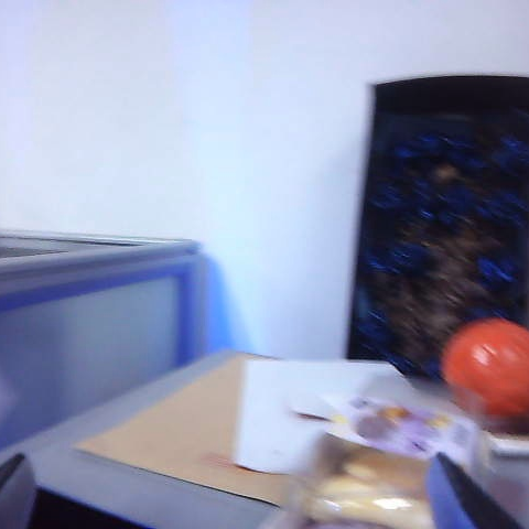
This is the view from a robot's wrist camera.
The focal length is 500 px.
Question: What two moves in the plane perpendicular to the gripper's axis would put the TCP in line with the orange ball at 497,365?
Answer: 0.164m right, then 0.173m down.

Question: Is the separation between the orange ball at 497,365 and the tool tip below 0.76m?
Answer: Yes.

